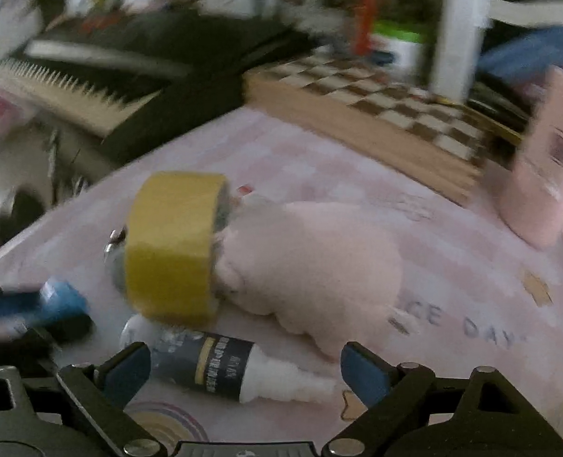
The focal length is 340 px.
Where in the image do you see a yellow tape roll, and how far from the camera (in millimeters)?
[175,246], 158 millimeters

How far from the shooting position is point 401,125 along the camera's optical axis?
0.316m

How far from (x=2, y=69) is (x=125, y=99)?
674mm

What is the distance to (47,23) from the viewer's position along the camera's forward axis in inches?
59.33

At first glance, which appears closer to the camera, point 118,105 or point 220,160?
point 220,160

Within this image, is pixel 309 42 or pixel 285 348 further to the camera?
pixel 309 42

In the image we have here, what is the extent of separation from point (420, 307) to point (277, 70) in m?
0.318

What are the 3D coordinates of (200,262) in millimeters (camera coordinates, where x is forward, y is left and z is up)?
(158, 37, -15)

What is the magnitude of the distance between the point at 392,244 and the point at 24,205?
4.253 ft

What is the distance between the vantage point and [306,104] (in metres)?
0.363

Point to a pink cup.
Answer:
(559,155)

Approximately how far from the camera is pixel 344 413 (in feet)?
0.563

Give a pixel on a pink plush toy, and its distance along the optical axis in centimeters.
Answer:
[312,262], 16.7 centimeters

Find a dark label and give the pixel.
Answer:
[229,367]

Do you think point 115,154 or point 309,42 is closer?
point 115,154

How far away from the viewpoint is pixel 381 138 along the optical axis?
12.83 inches

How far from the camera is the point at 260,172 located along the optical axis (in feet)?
1.046

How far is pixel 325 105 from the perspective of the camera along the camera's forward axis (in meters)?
0.349

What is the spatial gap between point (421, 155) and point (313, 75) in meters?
0.169

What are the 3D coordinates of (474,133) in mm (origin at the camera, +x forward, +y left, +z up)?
(325, -209, 105)

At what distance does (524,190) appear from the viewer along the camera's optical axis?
0.269 m
